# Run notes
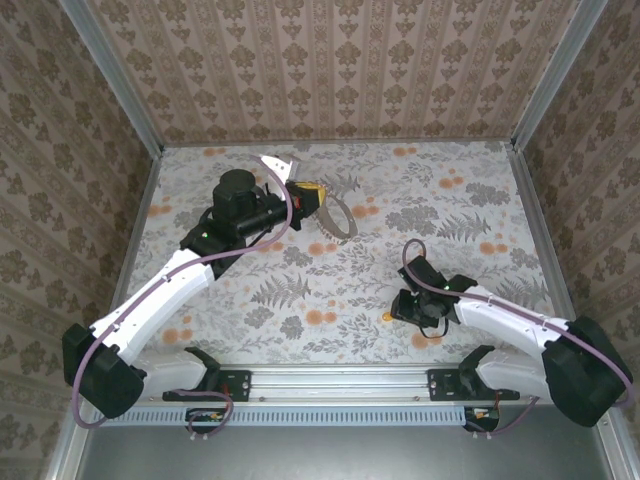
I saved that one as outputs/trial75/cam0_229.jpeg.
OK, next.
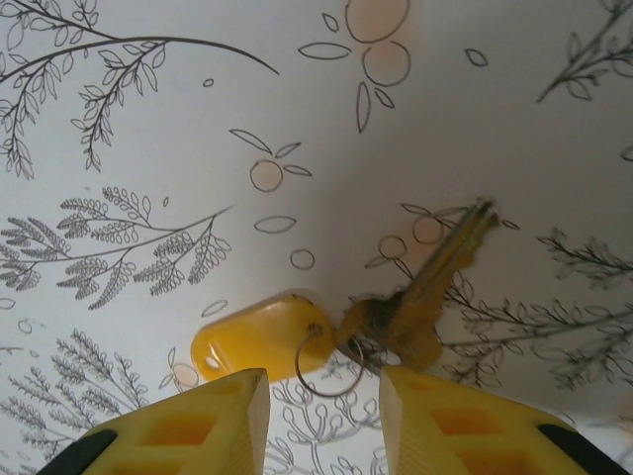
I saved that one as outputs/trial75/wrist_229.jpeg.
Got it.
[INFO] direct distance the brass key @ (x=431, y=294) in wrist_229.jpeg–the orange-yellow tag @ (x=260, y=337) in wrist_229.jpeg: 49 mm.
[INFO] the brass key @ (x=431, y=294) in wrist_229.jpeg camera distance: 91 mm.
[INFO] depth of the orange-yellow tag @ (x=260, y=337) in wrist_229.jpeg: 109 mm.
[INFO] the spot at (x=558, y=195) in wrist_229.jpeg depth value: 77 mm.
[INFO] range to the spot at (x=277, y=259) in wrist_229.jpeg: 101 mm.
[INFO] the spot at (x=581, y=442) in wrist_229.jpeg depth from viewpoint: 58 mm.
